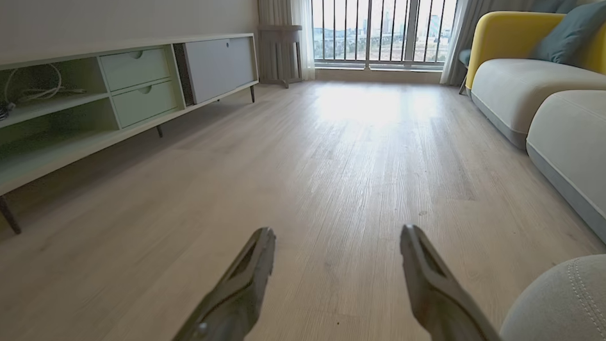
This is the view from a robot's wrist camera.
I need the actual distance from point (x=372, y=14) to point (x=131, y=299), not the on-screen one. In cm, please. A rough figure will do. about 349 cm
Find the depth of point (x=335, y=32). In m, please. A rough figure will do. about 3.58 m
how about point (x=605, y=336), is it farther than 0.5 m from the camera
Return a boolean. false
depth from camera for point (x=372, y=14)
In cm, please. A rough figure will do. about 341 cm
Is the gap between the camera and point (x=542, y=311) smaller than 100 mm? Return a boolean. false
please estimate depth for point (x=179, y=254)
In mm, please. about 936 mm
